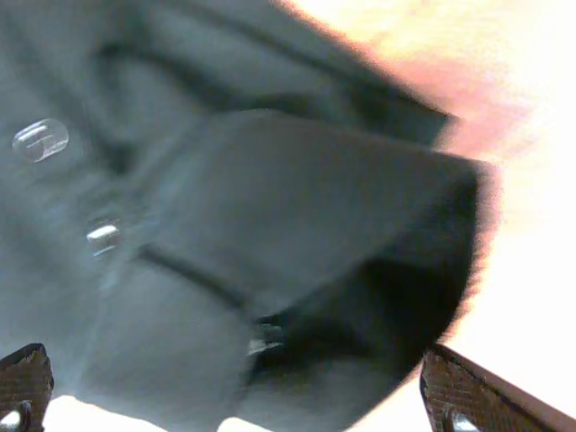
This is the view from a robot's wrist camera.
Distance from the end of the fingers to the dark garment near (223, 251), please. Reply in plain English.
8.8 cm away.
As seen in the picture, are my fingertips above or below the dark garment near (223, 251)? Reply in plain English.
The fingertips appear below the dark garment near (223, 251) in the picture.
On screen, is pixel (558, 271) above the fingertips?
Yes.
